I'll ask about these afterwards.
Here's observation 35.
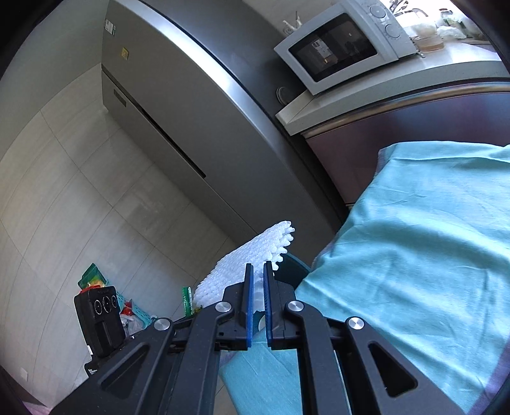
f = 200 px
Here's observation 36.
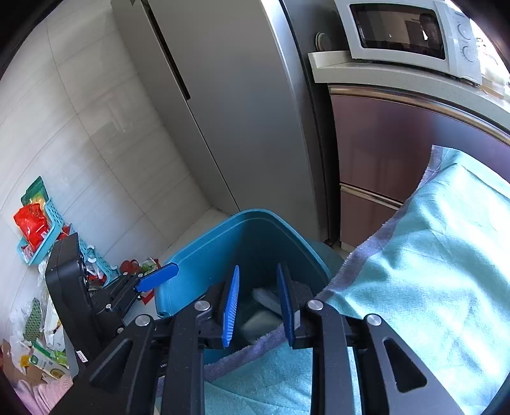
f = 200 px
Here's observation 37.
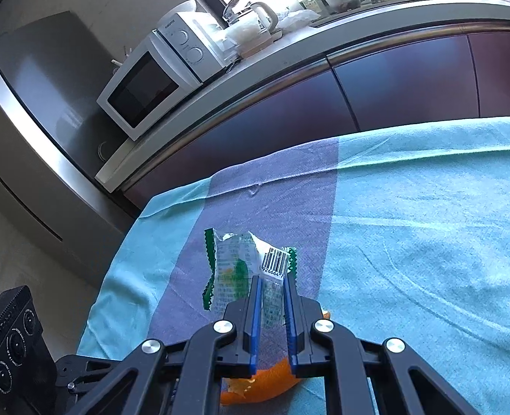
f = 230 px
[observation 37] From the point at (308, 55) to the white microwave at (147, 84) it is 0.525 metres.
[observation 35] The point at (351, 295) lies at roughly 0.168 metres from the camera.
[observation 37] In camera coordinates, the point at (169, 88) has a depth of 0.631 metres.
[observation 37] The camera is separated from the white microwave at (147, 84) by 0.624 metres.
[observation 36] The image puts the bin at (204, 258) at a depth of 0.290 metres.
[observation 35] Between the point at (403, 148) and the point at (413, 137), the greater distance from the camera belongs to the point at (413, 137).
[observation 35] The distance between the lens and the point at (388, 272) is 0.155 metres.
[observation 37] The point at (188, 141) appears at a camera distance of 0.539 metres.
